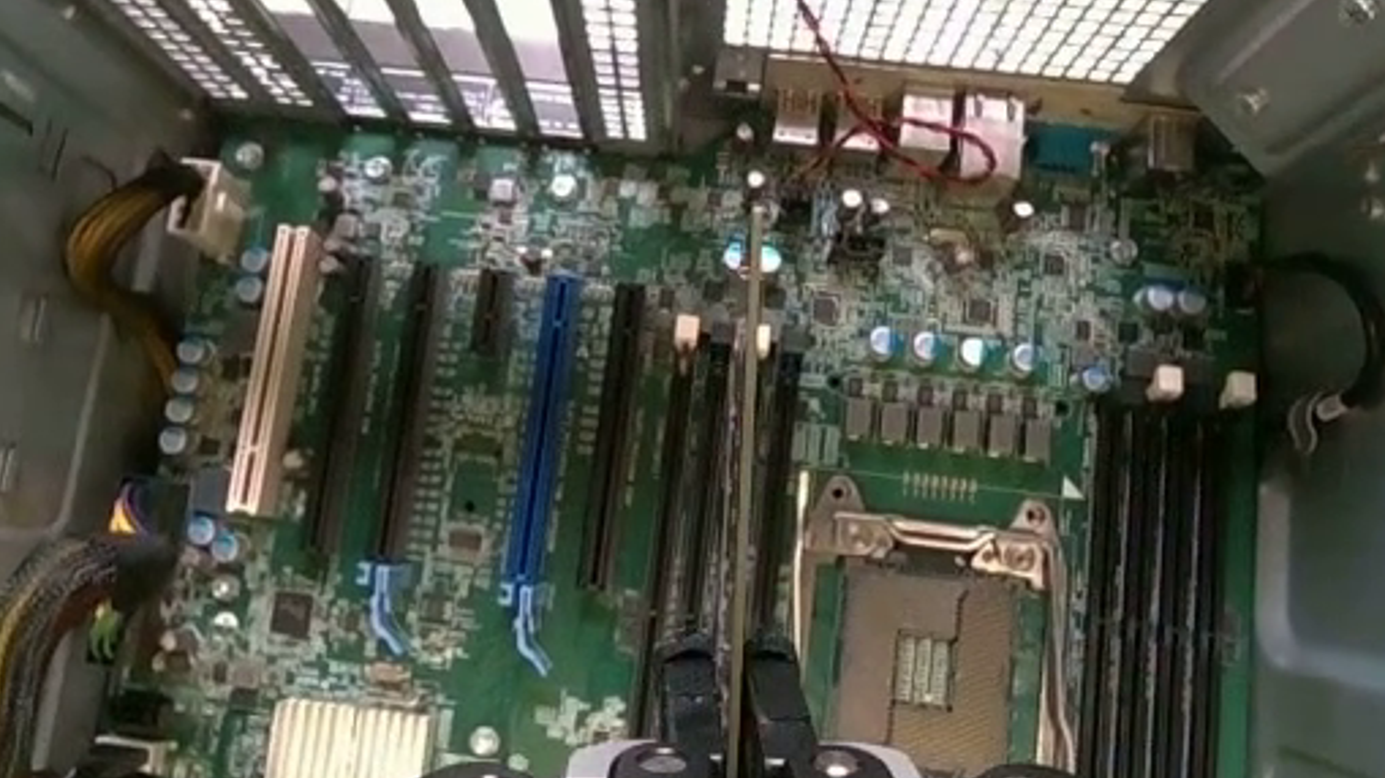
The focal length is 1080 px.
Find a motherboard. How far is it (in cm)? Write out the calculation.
Pixel: (453, 447)
Opposite edges: (157, 483), (1096, 487)
Apparent size = √((1096 − 157)² + (487 − 483)²) = 939 px
Physical size ≈ 27.0 cm
Distance from the camera = focal length × physical size / apparent size = 1080 × 27.0 / 939 = 31.1 cm
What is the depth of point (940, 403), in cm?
31.4
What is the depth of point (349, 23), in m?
0.270
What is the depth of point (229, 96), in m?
0.323
